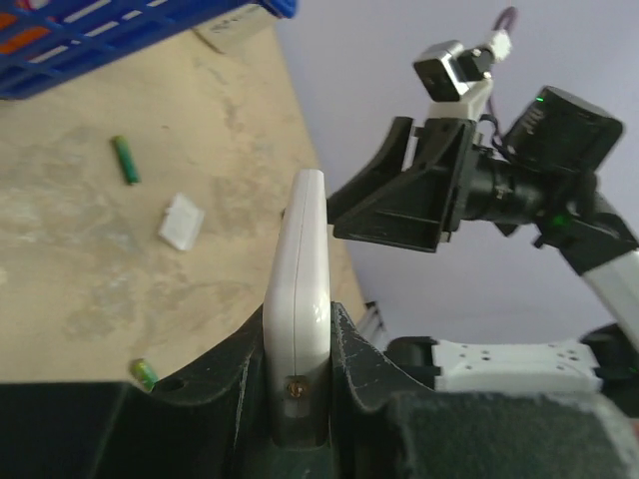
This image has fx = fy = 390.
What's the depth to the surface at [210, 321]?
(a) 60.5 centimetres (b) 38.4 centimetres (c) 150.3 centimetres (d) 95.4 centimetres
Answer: (b) 38.4 centimetres
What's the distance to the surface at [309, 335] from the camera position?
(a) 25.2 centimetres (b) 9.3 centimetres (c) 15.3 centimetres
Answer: (b) 9.3 centimetres
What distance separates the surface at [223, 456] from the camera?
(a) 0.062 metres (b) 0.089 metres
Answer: (a) 0.062 metres
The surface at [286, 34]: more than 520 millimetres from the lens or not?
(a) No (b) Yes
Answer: (b) Yes
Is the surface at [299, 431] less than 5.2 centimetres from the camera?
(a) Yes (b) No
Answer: (b) No
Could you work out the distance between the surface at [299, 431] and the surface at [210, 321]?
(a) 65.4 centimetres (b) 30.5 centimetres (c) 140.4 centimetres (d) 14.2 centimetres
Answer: (b) 30.5 centimetres
